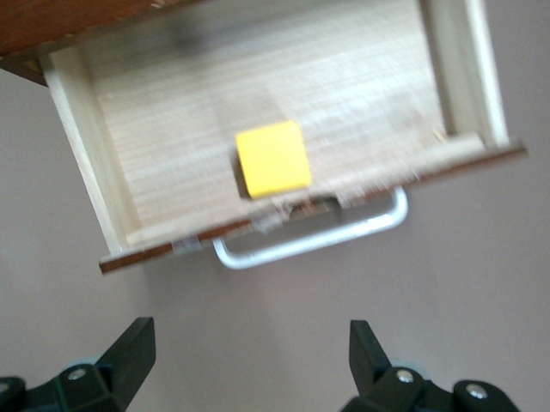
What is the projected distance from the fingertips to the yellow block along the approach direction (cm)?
Roughly 10.8 centimetres.
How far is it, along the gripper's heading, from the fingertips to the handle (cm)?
Roughly 12.7 centimetres.
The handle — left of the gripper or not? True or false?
False.
